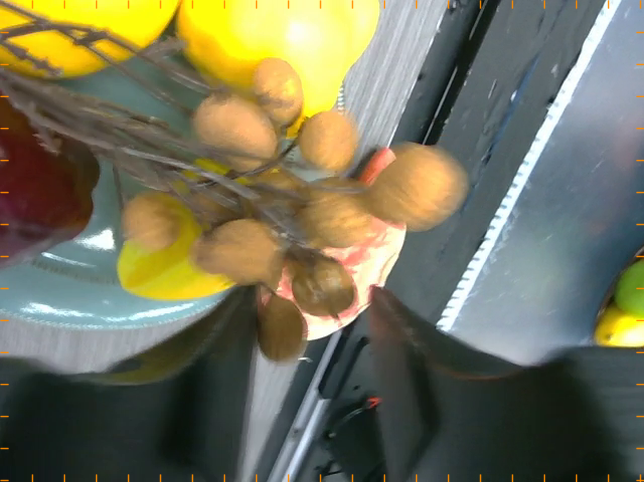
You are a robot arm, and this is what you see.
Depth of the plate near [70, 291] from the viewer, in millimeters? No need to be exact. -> 202 millimeters
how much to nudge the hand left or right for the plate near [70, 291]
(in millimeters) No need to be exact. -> left by 127 millimeters
